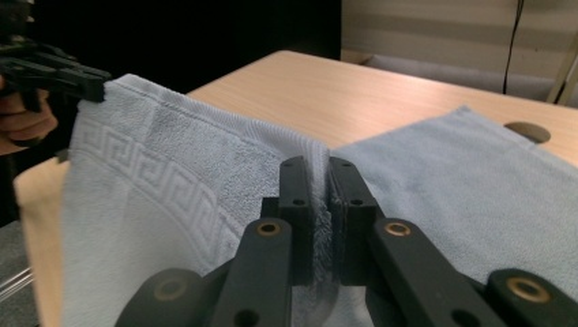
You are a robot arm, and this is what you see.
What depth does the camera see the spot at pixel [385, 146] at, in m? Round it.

Maybe 0.38m.

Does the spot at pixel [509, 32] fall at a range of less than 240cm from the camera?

yes

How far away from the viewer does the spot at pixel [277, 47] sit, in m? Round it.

Somewhere near 1.22m.

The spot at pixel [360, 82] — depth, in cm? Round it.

Maybe 53cm.

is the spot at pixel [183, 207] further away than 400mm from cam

no

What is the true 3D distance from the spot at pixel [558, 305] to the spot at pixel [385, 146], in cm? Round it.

Somewhere around 34cm.

